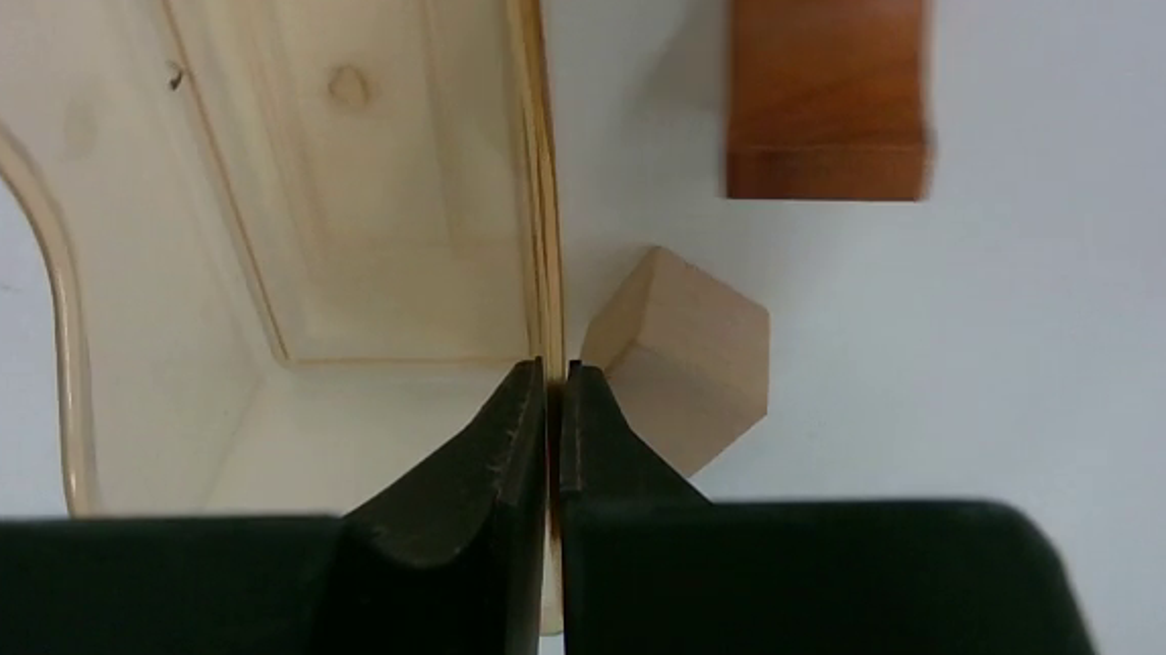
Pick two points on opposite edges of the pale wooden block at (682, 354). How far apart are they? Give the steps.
True span ≈ 3.8 cm
Edge pixels: (615, 296), (756, 419)
Apparent span = √((756 − 615)² + (419 − 296)²) = 187 px
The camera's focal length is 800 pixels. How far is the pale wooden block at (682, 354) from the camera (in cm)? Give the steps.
Distance = focal length × true span ÷ apparent span = 800 × 3.8 ÷ 187 = 16.3 cm
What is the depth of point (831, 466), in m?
0.196
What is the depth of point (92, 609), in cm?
3.1
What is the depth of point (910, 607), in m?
0.031
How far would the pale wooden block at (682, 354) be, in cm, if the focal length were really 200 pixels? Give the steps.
Distance = focal length × true span ÷ apparent span = 200 × 3.8 ÷ 187 = 4.1 cm
